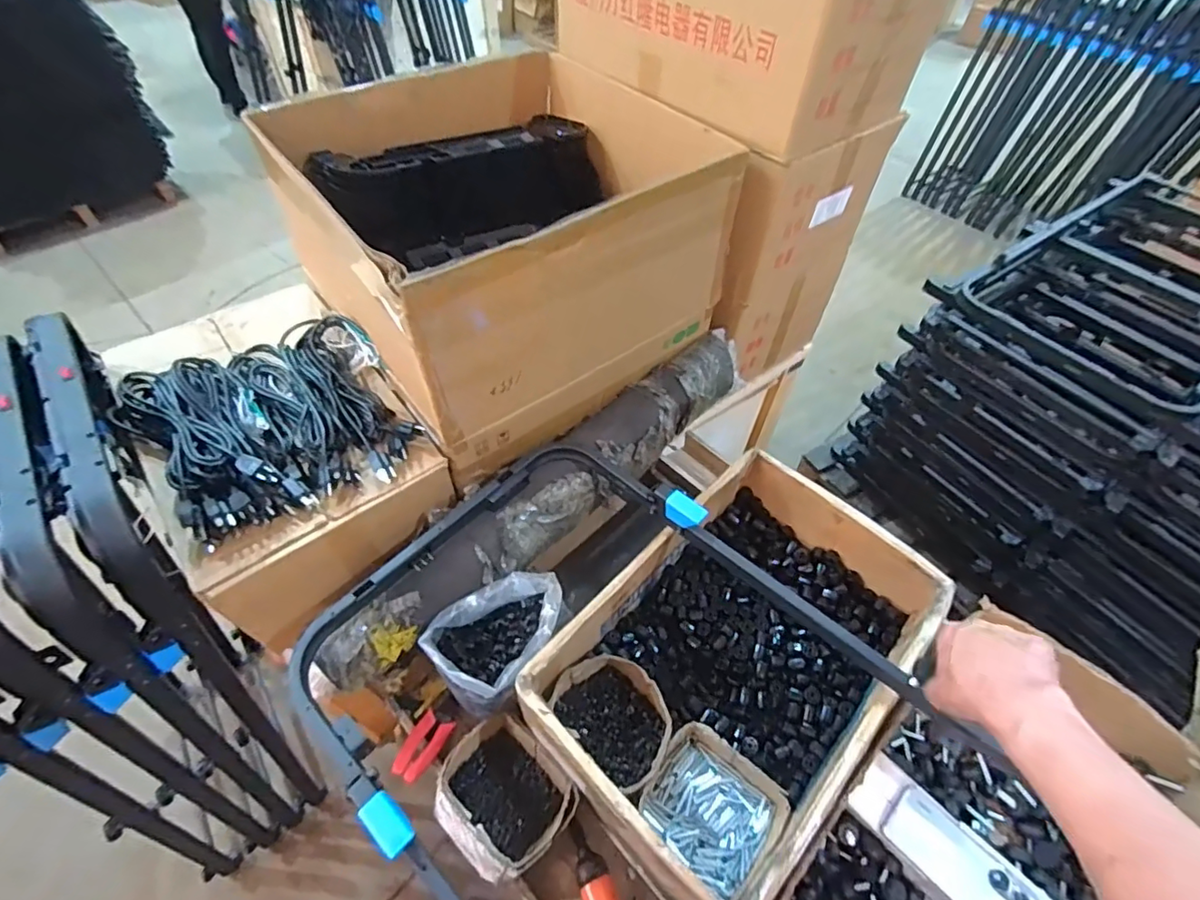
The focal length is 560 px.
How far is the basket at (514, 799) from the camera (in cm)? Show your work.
Opposite edges: (454, 747), (547, 851)
Actual size ≈ 18.2 cm
Size in pixels = √((547 − 454)² + (851 − 747)²) = 140 px
Distance from the camera = focal length × actual size ÷ size in pixels = 560 × 18.2 ÷ 140 = 72.8 cm
